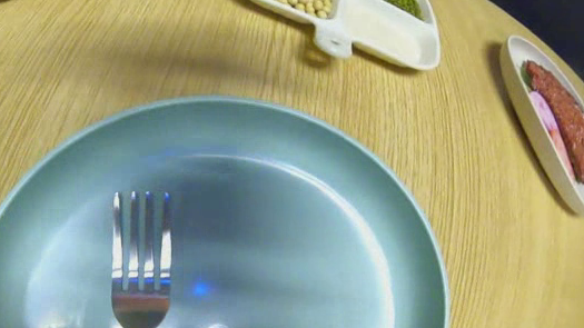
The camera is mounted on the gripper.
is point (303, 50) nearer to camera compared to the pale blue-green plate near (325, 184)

No

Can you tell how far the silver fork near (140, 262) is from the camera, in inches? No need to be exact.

Its depth is about 5 in.

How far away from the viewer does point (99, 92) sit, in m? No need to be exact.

I'd estimate 0.18 m.

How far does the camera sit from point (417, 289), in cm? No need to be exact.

16 cm or so.

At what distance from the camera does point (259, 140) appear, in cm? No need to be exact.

Point (259, 140) sits about 17 cm away.

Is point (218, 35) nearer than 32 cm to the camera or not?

Yes

